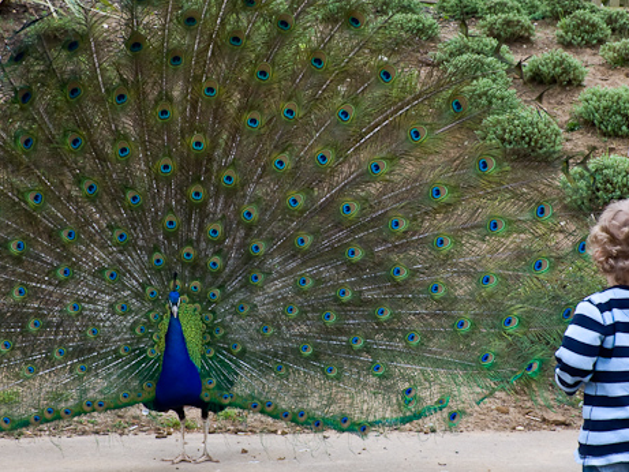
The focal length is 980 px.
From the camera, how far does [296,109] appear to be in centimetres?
538

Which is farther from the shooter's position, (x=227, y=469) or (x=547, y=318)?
(x=227, y=469)

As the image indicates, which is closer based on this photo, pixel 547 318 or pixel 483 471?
pixel 547 318

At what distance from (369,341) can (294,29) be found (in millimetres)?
1746

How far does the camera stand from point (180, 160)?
17.8ft

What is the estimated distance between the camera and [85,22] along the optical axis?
17.6 ft

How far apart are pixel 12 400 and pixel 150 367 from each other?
764 millimetres

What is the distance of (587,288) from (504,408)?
2.81 meters

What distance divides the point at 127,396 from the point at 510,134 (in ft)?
21.3

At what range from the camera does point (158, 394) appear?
5.32 meters

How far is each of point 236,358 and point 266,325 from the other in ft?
0.90

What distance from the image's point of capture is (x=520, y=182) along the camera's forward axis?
534 centimetres

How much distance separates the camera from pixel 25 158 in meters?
5.28

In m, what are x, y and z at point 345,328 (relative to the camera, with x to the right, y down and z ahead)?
(0.17, 0.51, 5.38)

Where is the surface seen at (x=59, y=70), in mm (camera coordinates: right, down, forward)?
(-1384, -899, 5305)

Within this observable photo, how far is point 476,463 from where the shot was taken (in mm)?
6377

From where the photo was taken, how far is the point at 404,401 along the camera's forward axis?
522cm

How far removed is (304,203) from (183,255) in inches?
29.3

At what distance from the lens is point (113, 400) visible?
17.3 ft

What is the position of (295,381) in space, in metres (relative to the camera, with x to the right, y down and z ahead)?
(-0.11, 0.80, 5.37)
